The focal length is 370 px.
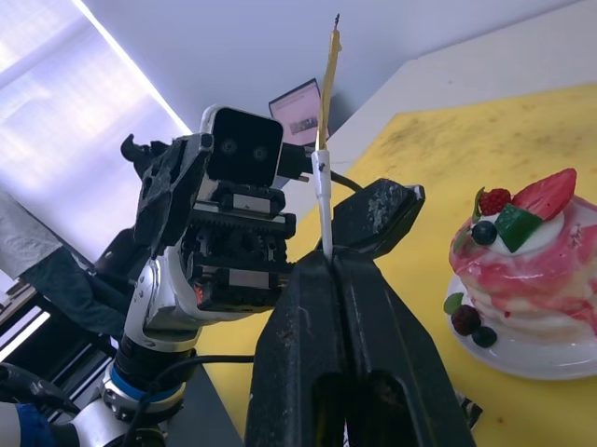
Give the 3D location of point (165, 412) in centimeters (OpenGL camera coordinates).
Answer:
(-10.9, -15.7, -30.3)

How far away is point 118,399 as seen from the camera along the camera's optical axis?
29.5 cm

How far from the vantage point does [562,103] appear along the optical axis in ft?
1.204

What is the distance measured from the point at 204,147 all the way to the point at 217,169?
6.9 cm

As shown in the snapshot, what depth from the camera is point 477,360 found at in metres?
0.230

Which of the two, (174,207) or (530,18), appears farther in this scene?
(530,18)

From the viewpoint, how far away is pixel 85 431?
0.956 ft

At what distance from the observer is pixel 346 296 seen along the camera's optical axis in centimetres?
7.3

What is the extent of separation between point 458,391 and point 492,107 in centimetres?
36.1

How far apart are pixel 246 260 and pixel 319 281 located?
0.103 metres

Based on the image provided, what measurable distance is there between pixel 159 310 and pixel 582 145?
0.367m

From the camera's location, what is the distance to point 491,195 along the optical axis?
21.3 cm

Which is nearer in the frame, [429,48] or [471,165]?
[471,165]

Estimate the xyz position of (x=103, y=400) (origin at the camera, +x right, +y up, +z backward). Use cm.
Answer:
(-16.3, -14.9, -30.5)

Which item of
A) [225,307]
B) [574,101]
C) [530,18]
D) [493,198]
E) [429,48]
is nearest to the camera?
[225,307]

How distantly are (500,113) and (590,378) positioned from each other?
32.8 cm

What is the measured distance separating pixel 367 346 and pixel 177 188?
9.9cm

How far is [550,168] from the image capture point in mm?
313

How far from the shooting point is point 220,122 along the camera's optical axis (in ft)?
0.626

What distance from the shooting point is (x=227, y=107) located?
0.191 metres

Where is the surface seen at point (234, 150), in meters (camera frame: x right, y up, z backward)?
(-0.033, 0.040, -0.197)

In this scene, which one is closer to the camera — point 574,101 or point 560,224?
point 560,224

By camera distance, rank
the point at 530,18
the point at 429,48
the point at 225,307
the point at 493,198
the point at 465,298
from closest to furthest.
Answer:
1. the point at 225,307
2. the point at 493,198
3. the point at 465,298
4. the point at 530,18
5. the point at 429,48
